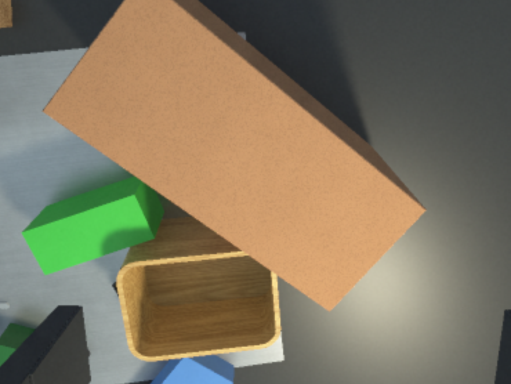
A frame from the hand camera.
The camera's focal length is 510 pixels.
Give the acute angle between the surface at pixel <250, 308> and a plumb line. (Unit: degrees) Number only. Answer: 0
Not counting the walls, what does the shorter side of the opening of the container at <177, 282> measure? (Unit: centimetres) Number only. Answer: 9.5
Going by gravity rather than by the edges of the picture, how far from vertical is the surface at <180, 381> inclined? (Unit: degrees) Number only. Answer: 90
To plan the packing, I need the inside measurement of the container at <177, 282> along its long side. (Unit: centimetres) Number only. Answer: 13.1
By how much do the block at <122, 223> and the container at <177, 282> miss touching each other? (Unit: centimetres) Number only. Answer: 0.4
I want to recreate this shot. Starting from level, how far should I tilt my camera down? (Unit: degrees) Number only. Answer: 69
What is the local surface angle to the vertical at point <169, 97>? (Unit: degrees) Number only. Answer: 90
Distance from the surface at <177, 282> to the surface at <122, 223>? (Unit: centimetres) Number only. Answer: 11.7
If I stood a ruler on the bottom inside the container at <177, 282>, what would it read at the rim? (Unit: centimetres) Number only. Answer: 8.2
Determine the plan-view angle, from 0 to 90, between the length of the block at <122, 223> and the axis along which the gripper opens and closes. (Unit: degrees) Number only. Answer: 18
